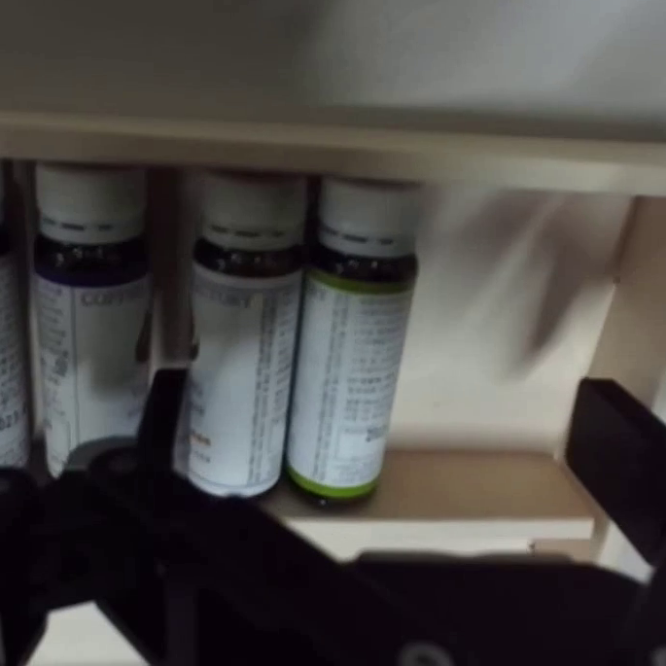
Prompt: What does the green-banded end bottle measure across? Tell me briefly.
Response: Just about 23 millimetres.

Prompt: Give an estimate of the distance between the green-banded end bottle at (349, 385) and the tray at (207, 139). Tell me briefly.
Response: Roughly 62 millimetres.

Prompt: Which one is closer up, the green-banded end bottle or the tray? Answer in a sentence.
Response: The tray is nearer the lens.

